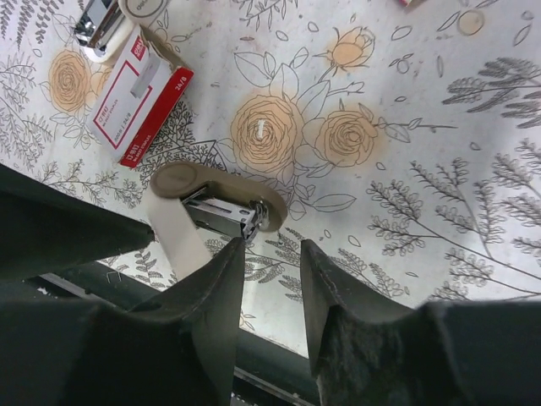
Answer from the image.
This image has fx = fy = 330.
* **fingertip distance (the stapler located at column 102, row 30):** 15.2 cm.
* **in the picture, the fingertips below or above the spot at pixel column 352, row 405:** Above.
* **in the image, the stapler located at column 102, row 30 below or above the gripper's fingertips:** Above.
